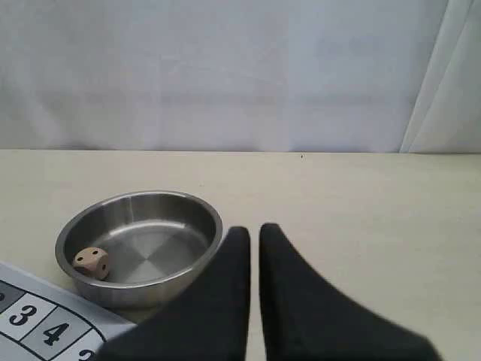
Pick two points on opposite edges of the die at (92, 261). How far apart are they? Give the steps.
Actual size ~ 3.5 cm
Edges: (76, 256), (107, 267)
Size in the image = sqrt((107 - 76)**2 + (267 - 256)**2) = 33 px
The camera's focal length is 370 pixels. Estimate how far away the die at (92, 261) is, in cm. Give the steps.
Depth = focal length * actual size / size in the image = 370 * 3.5 / 33 = 39.2 cm
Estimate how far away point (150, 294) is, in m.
0.363
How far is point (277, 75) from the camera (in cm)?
64.3
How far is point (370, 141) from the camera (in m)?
0.721
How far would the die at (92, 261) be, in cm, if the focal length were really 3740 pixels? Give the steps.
Depth = focal length * actual size / size in the image = 3740 * 3.5 / 33 = 396.7 cm
